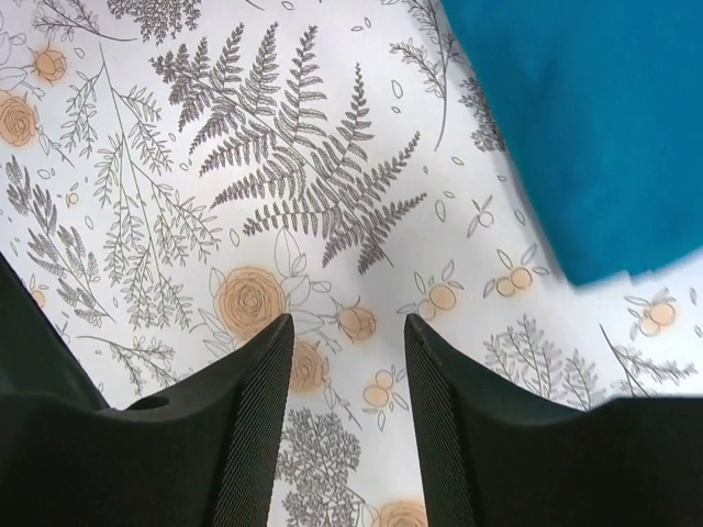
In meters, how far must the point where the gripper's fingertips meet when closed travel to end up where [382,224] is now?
0.073

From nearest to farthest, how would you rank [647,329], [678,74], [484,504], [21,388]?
[484,504], [678,74], [647,329], [21,388]

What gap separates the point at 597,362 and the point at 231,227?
18.8 cm

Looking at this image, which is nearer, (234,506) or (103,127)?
(234,506)

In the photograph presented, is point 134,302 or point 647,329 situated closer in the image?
point 647,329

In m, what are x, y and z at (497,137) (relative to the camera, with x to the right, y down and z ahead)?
(0.065, -0.059, 0.193)

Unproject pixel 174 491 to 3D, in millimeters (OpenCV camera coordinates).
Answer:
(-24, 30, 58)

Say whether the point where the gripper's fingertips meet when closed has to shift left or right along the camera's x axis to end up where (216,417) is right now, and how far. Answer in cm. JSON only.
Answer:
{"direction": "left", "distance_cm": 2.0}

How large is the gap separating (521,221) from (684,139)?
2.59 inches

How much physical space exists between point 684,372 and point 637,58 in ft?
0.438

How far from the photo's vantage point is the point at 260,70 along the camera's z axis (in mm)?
212

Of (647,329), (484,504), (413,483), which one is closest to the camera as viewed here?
(484,504)

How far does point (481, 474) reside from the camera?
61mm

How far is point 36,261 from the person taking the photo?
0.253m

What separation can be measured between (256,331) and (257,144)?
0.316 feet

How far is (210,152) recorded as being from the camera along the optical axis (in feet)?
0.728

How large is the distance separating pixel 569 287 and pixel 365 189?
10.4 centimetres

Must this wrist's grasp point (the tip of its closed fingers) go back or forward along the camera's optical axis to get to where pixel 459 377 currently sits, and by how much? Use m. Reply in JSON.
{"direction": "back", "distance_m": 0.059}

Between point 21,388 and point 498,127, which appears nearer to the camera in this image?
point 498,127

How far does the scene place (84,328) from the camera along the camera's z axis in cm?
25.1

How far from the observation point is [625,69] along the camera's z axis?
16.3 cm

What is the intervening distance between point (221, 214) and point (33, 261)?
12.7cm

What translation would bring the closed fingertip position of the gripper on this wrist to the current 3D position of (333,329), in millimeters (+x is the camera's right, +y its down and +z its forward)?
(-8, 12, 70)

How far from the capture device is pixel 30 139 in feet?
0.801

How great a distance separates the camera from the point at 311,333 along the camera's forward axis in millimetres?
222

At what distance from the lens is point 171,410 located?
0.069 metres

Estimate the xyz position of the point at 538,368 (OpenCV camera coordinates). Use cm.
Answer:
(8.7, 4.7, 20.0)
